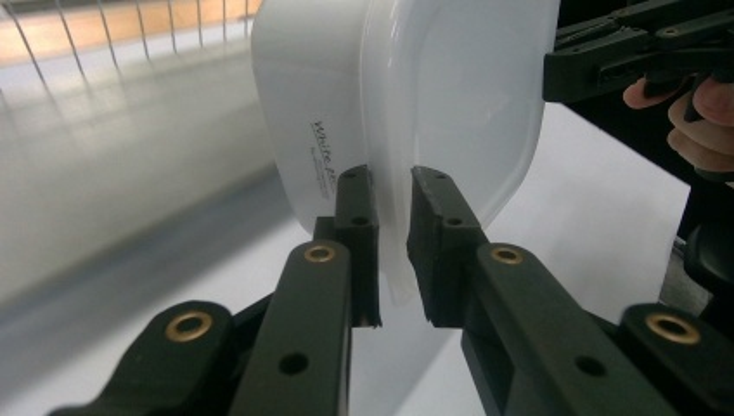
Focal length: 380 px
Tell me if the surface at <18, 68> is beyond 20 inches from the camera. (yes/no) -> no
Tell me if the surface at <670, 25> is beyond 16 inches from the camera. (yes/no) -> no
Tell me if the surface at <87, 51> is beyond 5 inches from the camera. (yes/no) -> yes
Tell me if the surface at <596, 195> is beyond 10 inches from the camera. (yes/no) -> yes
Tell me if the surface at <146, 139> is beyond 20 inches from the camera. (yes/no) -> no
